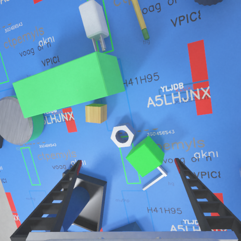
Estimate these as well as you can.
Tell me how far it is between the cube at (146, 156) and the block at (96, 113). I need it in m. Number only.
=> 0.093
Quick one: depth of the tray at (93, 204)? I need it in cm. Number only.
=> 33.6
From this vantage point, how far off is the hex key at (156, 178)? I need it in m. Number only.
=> 0.282
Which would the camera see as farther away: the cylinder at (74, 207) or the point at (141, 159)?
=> cylinder at (74, 207)
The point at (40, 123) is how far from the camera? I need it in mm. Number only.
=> 319
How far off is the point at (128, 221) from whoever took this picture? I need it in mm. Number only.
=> 324
